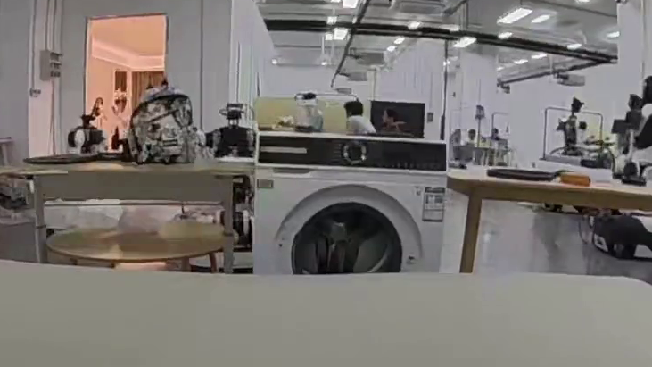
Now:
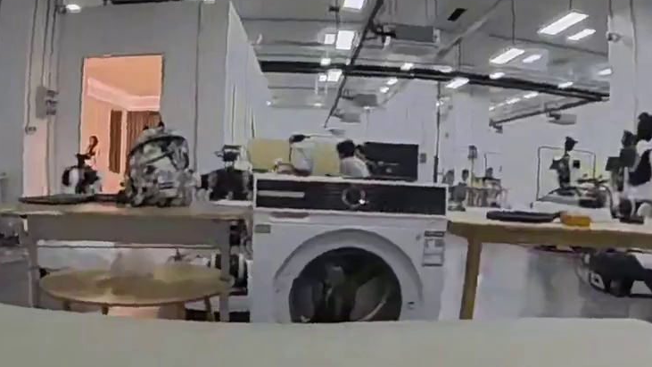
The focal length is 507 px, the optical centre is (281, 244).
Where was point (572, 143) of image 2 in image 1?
[579, 104]
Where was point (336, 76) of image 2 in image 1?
[342, 34]
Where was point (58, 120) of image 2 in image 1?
[62, 82]
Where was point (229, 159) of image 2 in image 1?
[234, 117]
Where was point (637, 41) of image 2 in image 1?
[645, 4]
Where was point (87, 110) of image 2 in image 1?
[92, 71]
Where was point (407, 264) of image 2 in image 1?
[407, 220]
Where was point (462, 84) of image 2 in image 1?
[470, 43]
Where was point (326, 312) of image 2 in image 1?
[329, 266]
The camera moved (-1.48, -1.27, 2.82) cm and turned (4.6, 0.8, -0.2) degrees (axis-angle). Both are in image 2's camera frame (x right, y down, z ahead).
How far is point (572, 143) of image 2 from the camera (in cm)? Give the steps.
Match in image 1: (579, 104)
Lens distortion: too large to triangulate
Depth ≈ 592.7 cm
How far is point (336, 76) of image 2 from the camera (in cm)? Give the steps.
Match in image 1: (342, 34)
Lens distortion: too large to triangulate
Depth ≈ 839.9 cm
